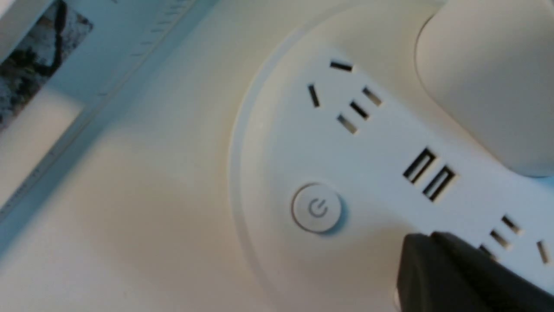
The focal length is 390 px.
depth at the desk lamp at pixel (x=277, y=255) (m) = 0.127
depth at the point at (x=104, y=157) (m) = 0.145
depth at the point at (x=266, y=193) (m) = 0.127
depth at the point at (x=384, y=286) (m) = 0.125
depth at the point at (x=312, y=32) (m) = 0.135
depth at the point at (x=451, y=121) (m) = 0.131
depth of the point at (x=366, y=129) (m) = 0.129
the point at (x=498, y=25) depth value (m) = 0.098
